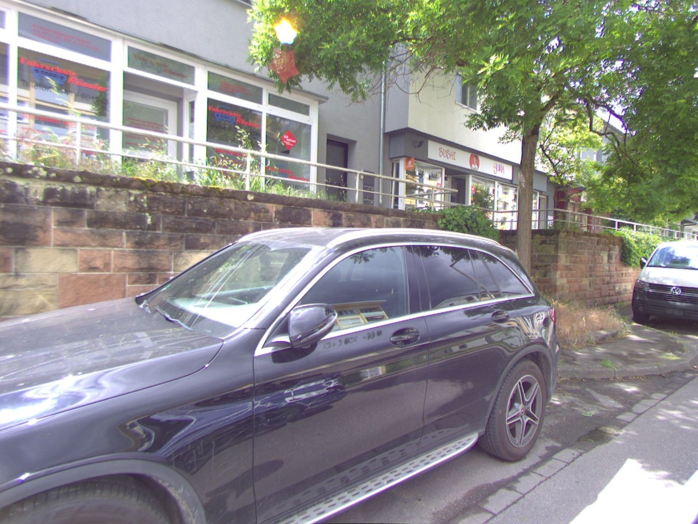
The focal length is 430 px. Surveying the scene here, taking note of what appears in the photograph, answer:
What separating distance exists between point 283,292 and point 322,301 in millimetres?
333

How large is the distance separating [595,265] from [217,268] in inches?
398

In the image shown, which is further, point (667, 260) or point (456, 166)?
point (456, 166)

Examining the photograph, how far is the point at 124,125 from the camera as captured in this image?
3.98 meters

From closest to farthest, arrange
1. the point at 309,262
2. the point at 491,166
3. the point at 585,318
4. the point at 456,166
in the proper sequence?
the point at 309,262 < the point at 585,318 < the point at 456,166 < the point at 491,166

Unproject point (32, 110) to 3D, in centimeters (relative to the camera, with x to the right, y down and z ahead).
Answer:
(-254, -117, 354)

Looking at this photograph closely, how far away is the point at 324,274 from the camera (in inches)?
87.1

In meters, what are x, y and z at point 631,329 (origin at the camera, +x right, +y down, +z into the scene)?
(5.09, 1.16, 7.64)

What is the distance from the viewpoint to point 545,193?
18592 mm

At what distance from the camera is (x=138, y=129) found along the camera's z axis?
404 cm

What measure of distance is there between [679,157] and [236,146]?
532cm

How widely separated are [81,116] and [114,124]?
0.94 ft

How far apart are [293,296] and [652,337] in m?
6.62

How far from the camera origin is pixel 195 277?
10.1ft

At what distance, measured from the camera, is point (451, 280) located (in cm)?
306

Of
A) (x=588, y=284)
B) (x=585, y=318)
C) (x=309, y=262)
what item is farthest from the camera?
(x=588, y=284)

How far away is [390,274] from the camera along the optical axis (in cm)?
278

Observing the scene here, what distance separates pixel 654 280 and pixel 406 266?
9.22 metres

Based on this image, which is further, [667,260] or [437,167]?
[437,167]

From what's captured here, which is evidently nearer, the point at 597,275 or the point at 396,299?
the point at 396,299

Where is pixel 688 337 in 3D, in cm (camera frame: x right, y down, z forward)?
(650, 139, 811)

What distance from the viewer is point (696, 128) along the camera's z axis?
16.8 ft

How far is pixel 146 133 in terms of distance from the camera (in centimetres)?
416
